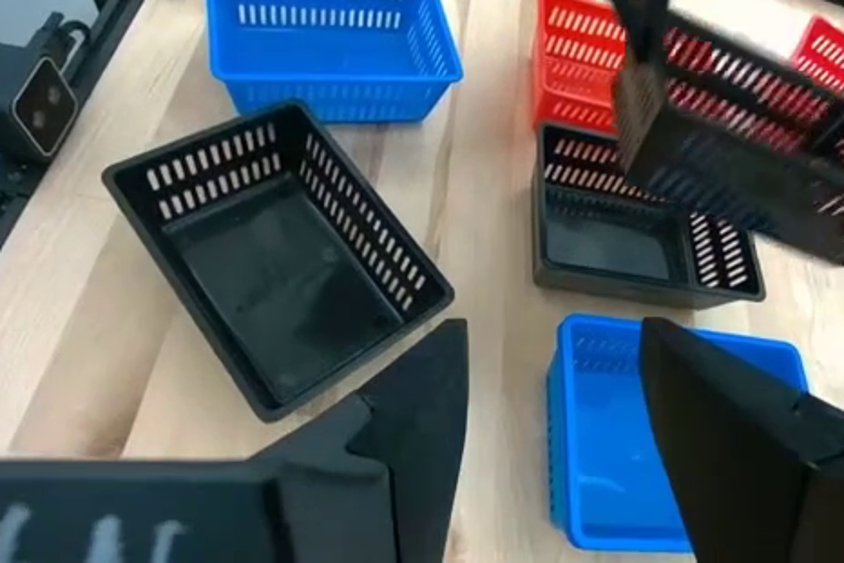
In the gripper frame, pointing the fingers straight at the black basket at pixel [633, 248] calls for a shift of 0.084 meters right and 0.100 meters down.
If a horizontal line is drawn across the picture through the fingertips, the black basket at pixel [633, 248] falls above it.
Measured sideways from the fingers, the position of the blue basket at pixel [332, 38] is 0.139 meters left.
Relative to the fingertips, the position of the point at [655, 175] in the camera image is higher.
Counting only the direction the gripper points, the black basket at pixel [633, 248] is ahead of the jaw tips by 0.304 meters.
